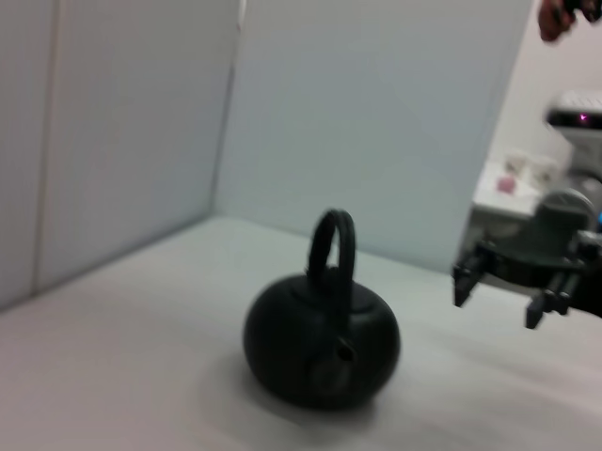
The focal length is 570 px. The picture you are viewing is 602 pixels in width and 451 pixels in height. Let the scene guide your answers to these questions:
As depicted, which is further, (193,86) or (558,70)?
(558,70)

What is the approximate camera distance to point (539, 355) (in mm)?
637

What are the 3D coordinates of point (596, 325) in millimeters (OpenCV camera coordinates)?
(396, 129, 760)

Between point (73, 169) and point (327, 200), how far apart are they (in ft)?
1.364

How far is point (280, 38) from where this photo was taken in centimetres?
84.3

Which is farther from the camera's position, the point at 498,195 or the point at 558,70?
the point at 558,70

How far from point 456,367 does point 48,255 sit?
419mm

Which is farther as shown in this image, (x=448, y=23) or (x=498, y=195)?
(x=498, y=195)

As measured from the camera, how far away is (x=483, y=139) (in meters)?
0.809

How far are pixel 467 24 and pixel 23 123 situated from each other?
1.882 ft

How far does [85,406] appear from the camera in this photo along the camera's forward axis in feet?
1.367

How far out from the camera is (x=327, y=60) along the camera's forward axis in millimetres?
833

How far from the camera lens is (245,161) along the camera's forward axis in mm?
903

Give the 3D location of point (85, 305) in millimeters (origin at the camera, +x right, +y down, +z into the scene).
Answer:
(-204, 76, 563)

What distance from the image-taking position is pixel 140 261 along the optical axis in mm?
694

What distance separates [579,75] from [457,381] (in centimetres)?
196.9

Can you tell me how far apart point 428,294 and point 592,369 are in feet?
0.679

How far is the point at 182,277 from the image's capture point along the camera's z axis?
2.192ft

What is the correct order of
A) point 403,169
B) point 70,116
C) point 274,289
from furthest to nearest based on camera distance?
point 403,169
point 70,116
point 274,289

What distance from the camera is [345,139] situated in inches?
33.62

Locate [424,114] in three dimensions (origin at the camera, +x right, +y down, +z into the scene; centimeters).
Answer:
(18.5, -16.2, 81.7)

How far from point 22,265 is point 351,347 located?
0.325 m

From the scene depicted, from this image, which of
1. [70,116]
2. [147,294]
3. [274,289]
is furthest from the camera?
[147,294]
